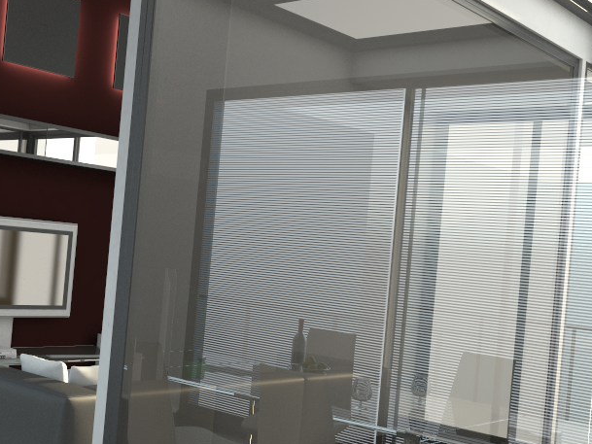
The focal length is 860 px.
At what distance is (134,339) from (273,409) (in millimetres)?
571

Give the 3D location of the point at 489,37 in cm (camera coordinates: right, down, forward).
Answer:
(41, -39, 186)

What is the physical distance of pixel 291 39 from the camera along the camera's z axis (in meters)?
2.22

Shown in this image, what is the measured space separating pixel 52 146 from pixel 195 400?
5105 millimetres

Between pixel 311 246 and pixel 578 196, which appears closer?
pixel 578 196

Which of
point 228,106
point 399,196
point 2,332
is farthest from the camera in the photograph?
point 2,332

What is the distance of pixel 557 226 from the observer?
172 cm

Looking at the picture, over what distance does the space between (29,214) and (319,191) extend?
5.60 m

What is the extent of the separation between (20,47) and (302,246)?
18.4 feet

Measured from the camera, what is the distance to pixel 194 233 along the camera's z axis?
94.2 inches

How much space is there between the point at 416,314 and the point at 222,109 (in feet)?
2.72

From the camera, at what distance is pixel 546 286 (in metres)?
1.73

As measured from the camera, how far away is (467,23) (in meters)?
1.89

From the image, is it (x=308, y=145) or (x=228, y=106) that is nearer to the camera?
(x=308, y=145)

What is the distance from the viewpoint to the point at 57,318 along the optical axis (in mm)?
7477

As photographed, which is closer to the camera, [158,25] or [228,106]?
[228,106]

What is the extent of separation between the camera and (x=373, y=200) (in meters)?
2.01

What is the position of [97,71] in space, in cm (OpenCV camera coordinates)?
(-177, -134, 770)

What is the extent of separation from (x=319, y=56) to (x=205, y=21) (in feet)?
1.46

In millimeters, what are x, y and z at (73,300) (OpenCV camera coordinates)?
(-1970, 697, 7593)

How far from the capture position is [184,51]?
2.49 metres

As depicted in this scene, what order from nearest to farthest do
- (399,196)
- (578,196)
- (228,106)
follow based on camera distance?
1. (578,196)
2. (399,196)
3. (228,106)

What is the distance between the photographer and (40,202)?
730 cm
